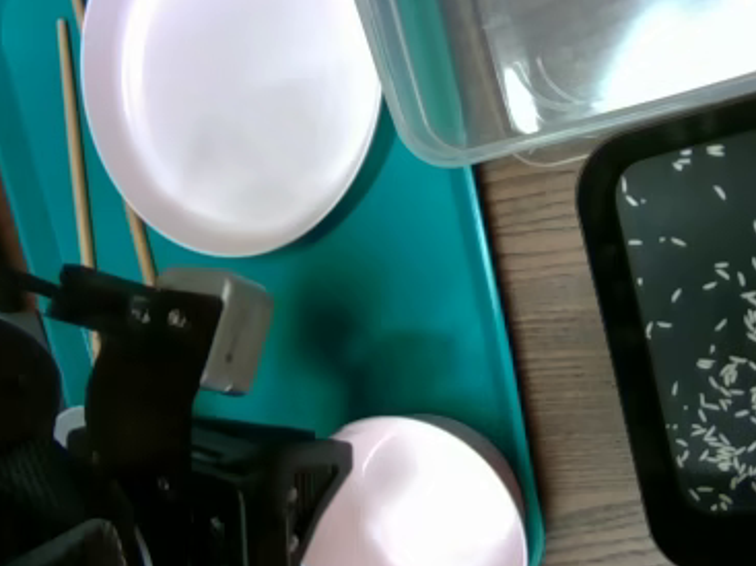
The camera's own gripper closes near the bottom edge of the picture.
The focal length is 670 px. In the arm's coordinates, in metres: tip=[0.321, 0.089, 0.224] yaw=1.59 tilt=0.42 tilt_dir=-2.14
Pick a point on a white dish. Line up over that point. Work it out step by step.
White dish: pixel (229, 79)
Spot straight below the gripper: (616, 297)
Error right in the picture ≈ -0.205 m
Error up in the picture ≈ 0.103 m
Picture right, in the arm's axes = (cos(yaw), sin(yaw)) = (cos(1.59), sin(1.59)) = (-0.019, 1.000)
Picture up, in the arm's axes = (-sin(yaw), cos(yaw)) = (-1.000, -0.019)
Move = error right * picture right + error up * picture up = -0.205 * (-0.019, 1.000) + 0.103 * (-1.000, -0.019) = (-0.099, -0.207) m
Target = tip + move = (0.321, 0.089) + (-0.099, -0.207) = (0.222, -0.118) m
Length of the move = sqrt((-0.099)^2 + (-0.207)^2) = 0.229 m
Lined up before moving (within 0.02 m)? 0.229 >= 0.02, so no
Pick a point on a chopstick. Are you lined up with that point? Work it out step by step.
Chopstick: pixel (64, 36)
Spot straight below the gripper: (616, 297)
Error right in the picture ≈ -0.325 m
Error up in the picture ≈ 0.134 m
Picture right, in the arm's axes = (cos(yaw), sin(yaw)) = (cos(1.59), sin(1.59)) = (-0.019, 1.000)
Picture up, in the arm's axes = (-sin(yaw), cos(yaw)) = (-1.000, -0.019)
Move = error right * picture right + error up * picture up = -0.325 * (-0.019, 1.000) + 0.134 * (-1.000, -0.019) = (-0.128, -0.328) m
Target = tip + move = (0.321, 0.089) + (-0.128, -0.328) = (0.193, -0.239) m
Length of the move = sqrt((-0.128)^2 + (-0.328)^2) = 0.352 m
Lined up (within 0.02 m)? 0.352 >= 0.02, so no
